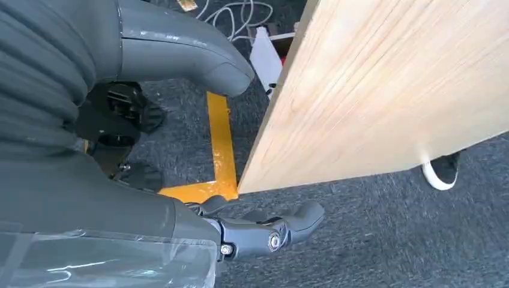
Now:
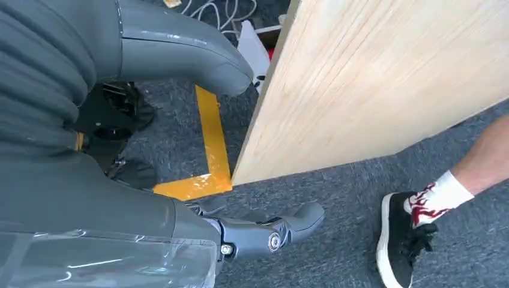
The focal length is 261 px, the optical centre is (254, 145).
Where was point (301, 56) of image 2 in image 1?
[311, 73]
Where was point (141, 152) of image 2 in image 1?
[149, 155]
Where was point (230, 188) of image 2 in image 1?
[235, 196]
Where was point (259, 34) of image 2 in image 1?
[273, 41]
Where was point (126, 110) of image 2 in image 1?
[131, 118]
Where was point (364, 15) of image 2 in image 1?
[381, 33]
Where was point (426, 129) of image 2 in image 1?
[443, 147]
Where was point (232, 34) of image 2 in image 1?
[246, 40]
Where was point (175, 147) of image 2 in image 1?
[183, 151]
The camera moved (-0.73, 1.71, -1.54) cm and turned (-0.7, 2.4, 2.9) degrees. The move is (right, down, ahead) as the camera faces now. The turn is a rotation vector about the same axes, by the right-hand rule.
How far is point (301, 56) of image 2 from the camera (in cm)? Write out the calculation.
Match in image 1: (311, 73)
Lens distortion: small
Corrected for the turn = (311, 73) rotated by (0.7, -2.4, -2.9) degrees = (296, 68)
Shift in y = 68 - 56 = 12 px
Pixels from centre = 68 - 145 = -77 px
Depth = (focal length · move down - pixels from centre · move ahead) / shift = (261 · 1.71 - (-77) · (-1.54)) / 12 = (446.31 - 118.58) / 12 = 327.73 / 12 = 27.3 cm
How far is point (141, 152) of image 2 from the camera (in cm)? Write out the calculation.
Match in image 1: (149, 155)
Lens distortion: small
Corrected for the turn = (149, 155) rotated by (0.7, -2.4, -2.9) degrees = (137, 158)
Shift in y = 158 - 152 = 6 px, too small to triangulate
Estimated depth ≈ 79.3 cm
